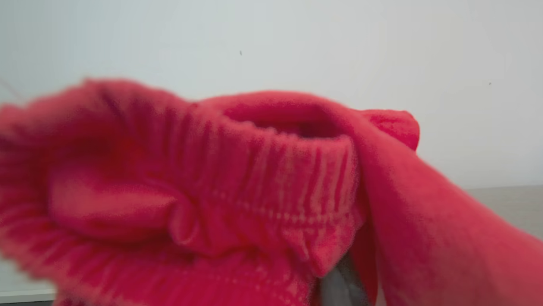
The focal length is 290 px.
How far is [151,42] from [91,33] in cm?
10.1

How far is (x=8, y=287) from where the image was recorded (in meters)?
0.718

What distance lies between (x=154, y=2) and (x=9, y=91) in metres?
0.319

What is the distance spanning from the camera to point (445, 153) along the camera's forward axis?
0.654 meters

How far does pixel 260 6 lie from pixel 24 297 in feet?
2.839

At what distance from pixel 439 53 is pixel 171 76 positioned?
1.781 feet

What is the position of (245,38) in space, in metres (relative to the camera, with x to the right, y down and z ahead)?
(-0.048, -0.214, 0.579)

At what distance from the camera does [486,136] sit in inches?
25.22

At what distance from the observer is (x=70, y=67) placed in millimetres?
585

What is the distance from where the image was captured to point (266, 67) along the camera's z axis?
59.4cm

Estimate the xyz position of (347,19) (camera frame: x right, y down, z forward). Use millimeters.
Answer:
(147, -257, 570)

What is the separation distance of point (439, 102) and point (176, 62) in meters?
0.553

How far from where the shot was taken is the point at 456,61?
0.591m

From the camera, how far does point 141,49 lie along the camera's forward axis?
1.903ft

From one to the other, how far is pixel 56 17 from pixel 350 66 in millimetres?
535

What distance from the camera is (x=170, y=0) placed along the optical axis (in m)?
0.559

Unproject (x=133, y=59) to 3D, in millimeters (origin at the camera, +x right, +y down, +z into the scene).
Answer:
(-252, -169, 585)

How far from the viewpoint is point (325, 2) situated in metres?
0.562
